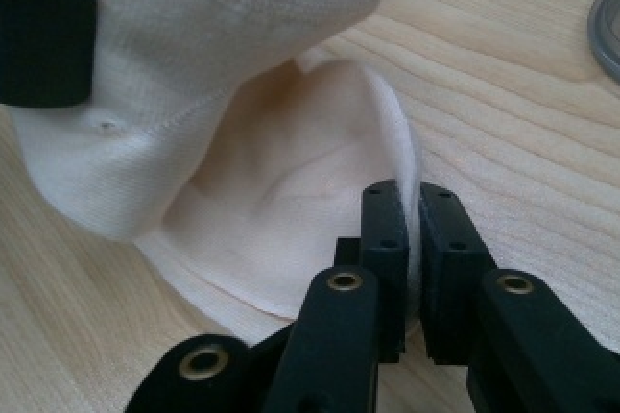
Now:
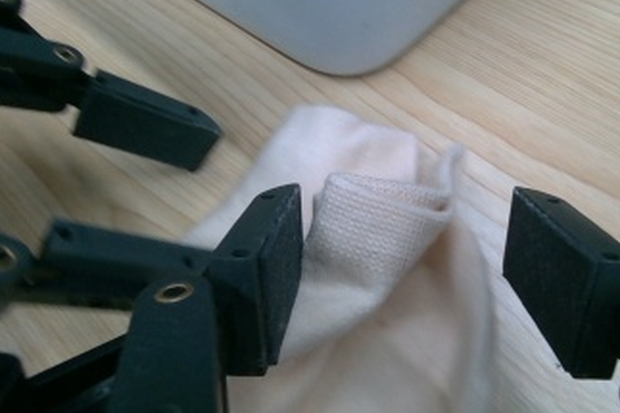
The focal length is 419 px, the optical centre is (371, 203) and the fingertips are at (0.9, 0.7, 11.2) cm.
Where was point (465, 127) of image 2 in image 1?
[398, 29]
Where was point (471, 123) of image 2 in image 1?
[404, 25]
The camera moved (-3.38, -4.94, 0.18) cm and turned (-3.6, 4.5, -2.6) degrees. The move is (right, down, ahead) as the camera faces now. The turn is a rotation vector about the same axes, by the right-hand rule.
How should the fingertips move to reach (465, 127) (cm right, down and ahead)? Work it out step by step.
Match in image 1: (398, 29)
Lens distortion: small
Corrected for the turn = (398, 29) rotated by (3.6, -4.5, 2.6) degrees = (374, -1)
Disparity in y = -1 - 127 = -128 px
Pixels from centre = -1 - 203 = -204 px
Depth = (focal length · move down - pixels from centre · move ahead) / disparity = (419 · (-4.94) - (-204) · 0.18) / (-128) = (-2069.86 - (-36.72)) / (-128) = -2033.14 / (-128) = 15.9 cm
Right of the camera = (x - centre x) · depth / focal length = (465 - 371) · 15.9 / 419 = 3.6 cm
Down from the camera = (y - centre y) · depth / focal length = (127 - 203) · 15.9 / 419 = -2.9 cm
Offset = (right, down, depth) - fingertips = (3.6, -2.9, 15.9) - (0.9, 0.7, 11.2) = (2.7, -3.6, 4.7) cm
Is that point where the fingertips would close? no
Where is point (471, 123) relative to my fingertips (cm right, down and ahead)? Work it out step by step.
Match in image 1: (404, 25)
Lens distortion: small
Corrected for the turn = (404, 25) rotated by (3.6, -4.5, 2.6) degrees = (380, -5)
Disparity in y = -5 - 123 = -128 px
Pixels from centre = -5 - 203 = -208 px
Depth = (focal length · move down - pixels from centre · move ahead) / disparity = (419 · (-4.94) - (-208) · 0.18) / (-128) = (-2069.86 - (-37.44)) / (-128) = -2032.42 / (-128) = 15.9 cm
Right of the camera = (x - centre x) · depth / focal length = (471 - 371) · 15.9 / 419 = 3.8 cm
Down from the camera = (y - centre y) · depth / focal length = (123 - 203) · 15.9 / 419 = -3.0 cm
Offset = (right, down, depth) - fingertips = (3.8, -3.0, 15.9) - (0.9, 0.7, 11.2) = (2.9, -3.7, 4.7) cm
Is that point where the fingertips would close? no
